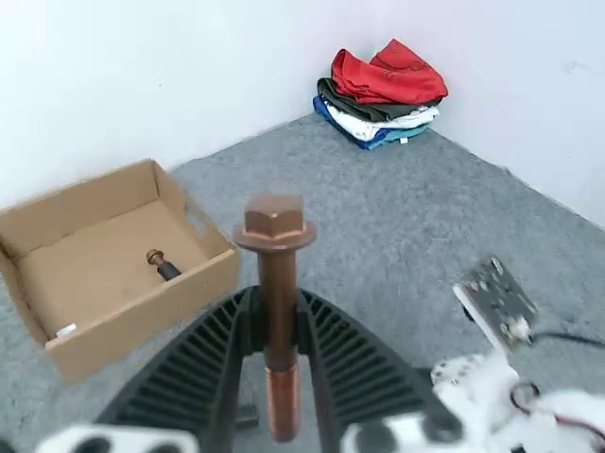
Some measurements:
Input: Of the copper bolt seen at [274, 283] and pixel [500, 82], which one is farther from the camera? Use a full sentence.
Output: Of pixel [500, 82] and the copper bolt seen at [274, 283], the camera is farther from pixel [500, 82].
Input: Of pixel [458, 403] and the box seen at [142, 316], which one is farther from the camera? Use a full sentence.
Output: Of the box seen at [142, 316] and pixel [458, 403], the camera is farther from the box seen at [142, 316].
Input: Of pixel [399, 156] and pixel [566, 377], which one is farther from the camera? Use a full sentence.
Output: Of pixel [566, 377] and pixel [399, 156], the camera is farther from pixel [399, 156].
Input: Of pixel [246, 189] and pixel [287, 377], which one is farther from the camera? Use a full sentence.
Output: Of pixel [287, 377] and pixel [246, 189], the camera is farther from pixel [246, 189].
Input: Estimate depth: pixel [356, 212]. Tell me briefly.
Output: Pixel [356, 212] is at a depth of 59.5 cm.
